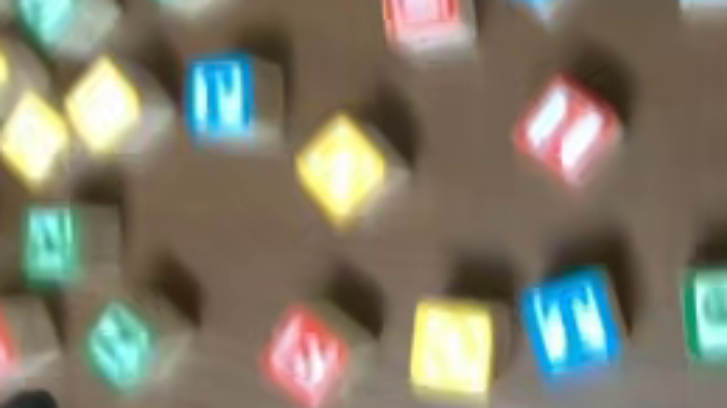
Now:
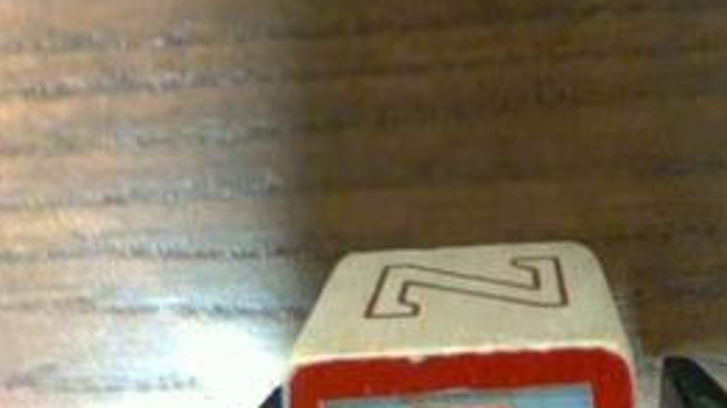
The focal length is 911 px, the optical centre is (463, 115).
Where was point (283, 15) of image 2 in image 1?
[556, 58]
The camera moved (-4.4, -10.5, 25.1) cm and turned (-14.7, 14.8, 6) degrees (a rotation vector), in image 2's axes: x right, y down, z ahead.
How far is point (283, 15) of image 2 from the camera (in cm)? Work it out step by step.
Same point in image 1: (556, 58)
Lens distortion: small
Without the rotation = (556, 58) rotated by (14.7, -14.8, -6) degrees = (297, -186)
Parallax in y = -186 - 15 = -201 px
Pixels from centre = -186 - 115 = -301 px
Depth = (focal length * move down - pixels from centre * move ahead) / parallax = (911 * (-10.5) - (-301) * 25.1) / (-201) = (-9565.5 - (-7555.1)) / (-201) = -2010.4 / (-201) = 10.0 cm
